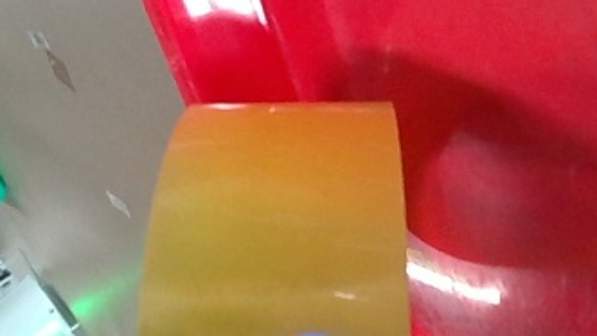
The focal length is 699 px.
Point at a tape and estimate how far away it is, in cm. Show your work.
Pixel: (272, 282)
Opposite edges: (139, 325), (409, 325)
Size in pixels = 409 - 139 = 270 px
Physical size: about 4.9 cm
Distance from the camera = focal length * physical size / size in pixels = 699 * 4.9 / 270 = 12.7 cm
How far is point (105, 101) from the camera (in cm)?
40.7
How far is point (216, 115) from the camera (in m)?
0.160
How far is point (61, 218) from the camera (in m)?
0.724
